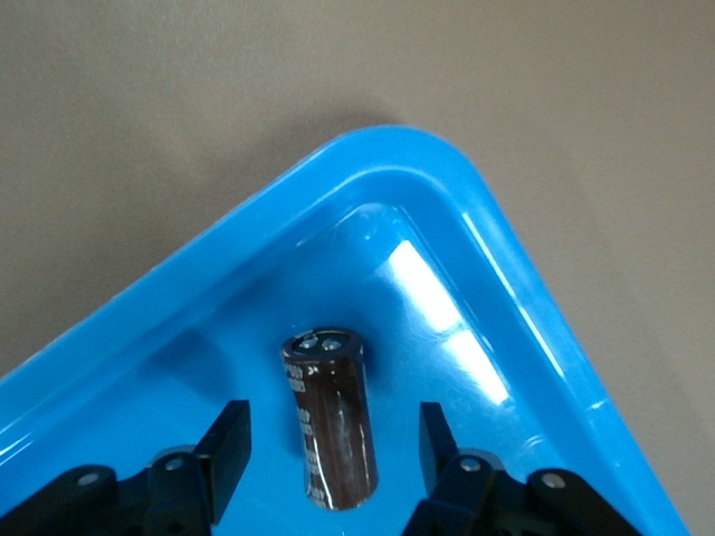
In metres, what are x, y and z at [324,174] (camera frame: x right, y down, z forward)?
(-0.011, -0.028, 0.125)

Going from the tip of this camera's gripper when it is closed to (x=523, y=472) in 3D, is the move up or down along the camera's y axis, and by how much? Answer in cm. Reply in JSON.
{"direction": "down", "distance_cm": 3.0}

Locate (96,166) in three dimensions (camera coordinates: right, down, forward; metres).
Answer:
(-0.091, -0.036, 0.148)

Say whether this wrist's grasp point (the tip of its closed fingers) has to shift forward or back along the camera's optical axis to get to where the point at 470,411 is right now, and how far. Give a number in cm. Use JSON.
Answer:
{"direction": "forward", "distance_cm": 2.2}

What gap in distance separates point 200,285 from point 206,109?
63 millimetres

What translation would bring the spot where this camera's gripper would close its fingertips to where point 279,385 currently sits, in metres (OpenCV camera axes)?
(-0.022, -0.017, 0.008)

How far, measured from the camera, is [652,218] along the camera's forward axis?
179mm

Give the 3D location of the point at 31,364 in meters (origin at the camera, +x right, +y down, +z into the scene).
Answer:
(-0.098, 0.027, 0.127)

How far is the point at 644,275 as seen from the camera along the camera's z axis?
0.185 meters

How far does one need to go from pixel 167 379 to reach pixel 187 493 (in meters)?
0.078

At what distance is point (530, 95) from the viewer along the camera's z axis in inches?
6.35

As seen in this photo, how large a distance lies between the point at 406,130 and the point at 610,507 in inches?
4.23

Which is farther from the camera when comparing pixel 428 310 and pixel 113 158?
pixel 428 310

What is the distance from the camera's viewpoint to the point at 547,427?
0.614ft

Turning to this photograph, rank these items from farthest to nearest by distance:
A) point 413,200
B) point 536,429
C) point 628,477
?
point 536,429, point 628,477, point 413,200

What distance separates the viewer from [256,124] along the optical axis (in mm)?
151

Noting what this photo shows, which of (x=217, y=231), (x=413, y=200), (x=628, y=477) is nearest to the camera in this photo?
(x=217, y=231)

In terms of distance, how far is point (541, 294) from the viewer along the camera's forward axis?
0.477 ft

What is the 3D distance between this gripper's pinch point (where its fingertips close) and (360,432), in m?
0.015

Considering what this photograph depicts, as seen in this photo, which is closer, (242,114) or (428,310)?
(242,114)

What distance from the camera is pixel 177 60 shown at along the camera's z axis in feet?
0.471

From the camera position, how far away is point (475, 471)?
0.110m

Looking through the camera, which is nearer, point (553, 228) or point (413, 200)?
point (413, 200)

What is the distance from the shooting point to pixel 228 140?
151mm

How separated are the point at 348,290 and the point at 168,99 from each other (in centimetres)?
9.2

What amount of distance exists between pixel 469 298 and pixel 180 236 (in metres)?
0.110
